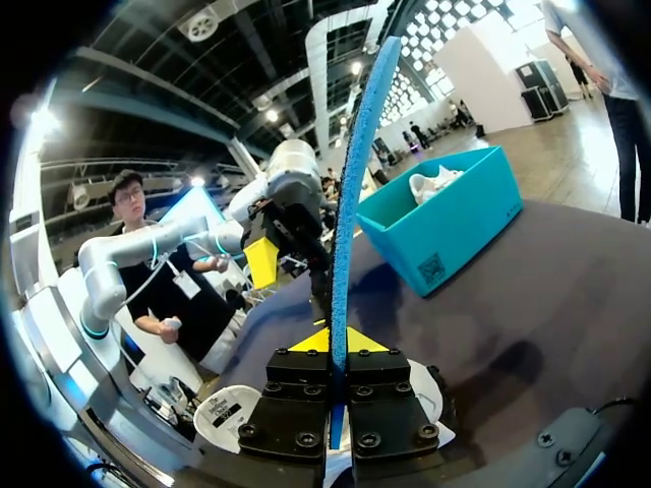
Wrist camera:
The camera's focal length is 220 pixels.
What's the camera's distance to the spot at pixel (336, 381)? Roughly is fine. Its depth is about 0.08 m.
Would you say the spot at pixel (463, 110) is behind the spot at pixel (405, 283), depth-wise, from the camera's view? yes
Report the depth value at the spot at pixel (311, 183). Roughly is fine. It's about 0.32 m away.
At what distance from the camera does the spot at pixel (493, 98) appear? Roughly is fine. It's roughly 3.19 m from the lens.
For this image, is the camera closer to the spot at pixel (296, 175) or not, when compared with the spot at pixel (385, 300)? yes
Any idea how far the spot at pixel (336, 381) is from the spot at pixel (405, 283)? Roughly is fine. It comes to 0.36 m.
